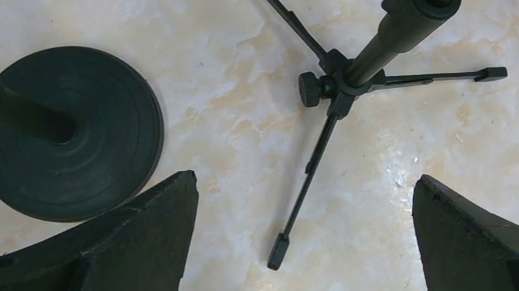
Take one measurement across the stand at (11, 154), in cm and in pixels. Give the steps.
Real size ≈ 8.6 cm
Edge pixels: (9, 205), (17, 62)
Size in pixels = sqrt((17 - 9)^2 + (205 - 62)^2) = 143 px
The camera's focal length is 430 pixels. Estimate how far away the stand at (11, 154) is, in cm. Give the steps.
Distance from the camera = focal length * real size / size in pixels = 430 * 8.6 / 143 = 25.9 cm
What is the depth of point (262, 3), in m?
0.30
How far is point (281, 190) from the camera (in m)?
0.29
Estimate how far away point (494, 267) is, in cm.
8.4
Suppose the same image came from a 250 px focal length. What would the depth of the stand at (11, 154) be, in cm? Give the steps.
Distance from the camera = focal length * real size / size in pixels = 250 * 8.6 / 143 = 15.0 cm
